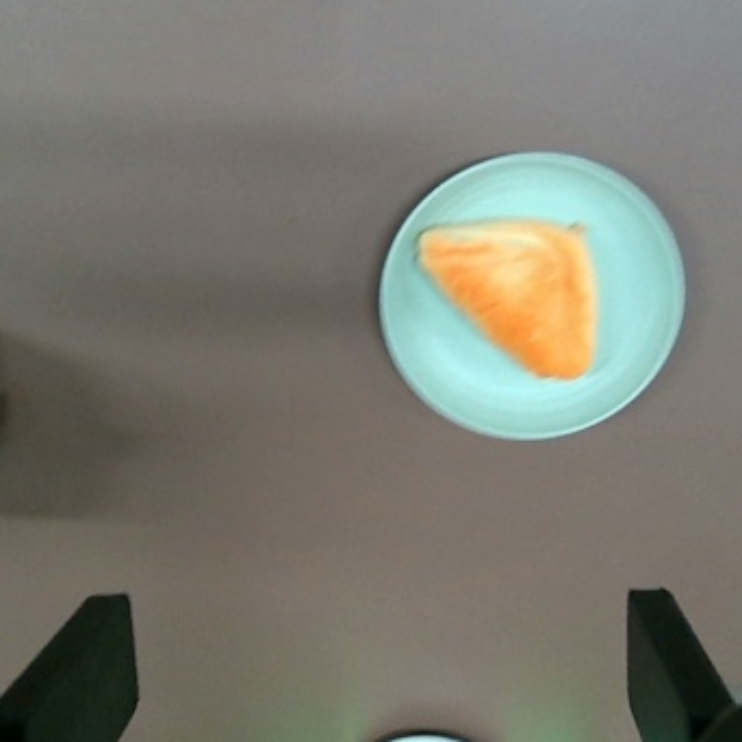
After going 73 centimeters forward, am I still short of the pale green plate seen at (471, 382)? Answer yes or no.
no
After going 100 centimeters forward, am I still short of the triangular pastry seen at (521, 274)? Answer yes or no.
no
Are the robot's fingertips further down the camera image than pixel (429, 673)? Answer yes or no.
no
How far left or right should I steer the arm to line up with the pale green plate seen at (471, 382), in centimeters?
right 2.9 centimeters
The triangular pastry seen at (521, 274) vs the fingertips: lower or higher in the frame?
higher
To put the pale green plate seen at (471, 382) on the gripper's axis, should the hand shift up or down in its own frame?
down
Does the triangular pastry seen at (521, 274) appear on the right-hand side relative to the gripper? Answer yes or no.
yes
